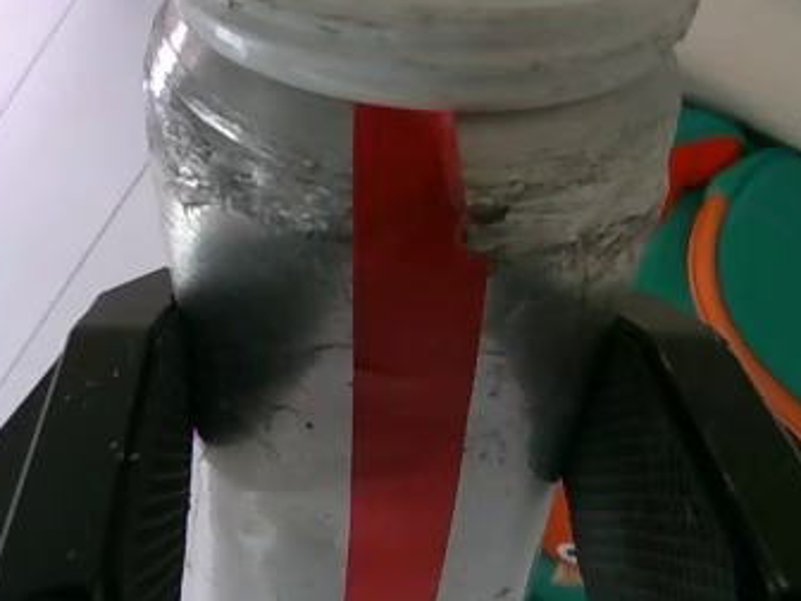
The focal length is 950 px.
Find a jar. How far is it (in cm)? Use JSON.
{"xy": [413, 170], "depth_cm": 6.4}
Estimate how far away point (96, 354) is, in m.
0.077
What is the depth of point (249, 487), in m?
0.091
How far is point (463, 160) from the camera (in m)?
0.064
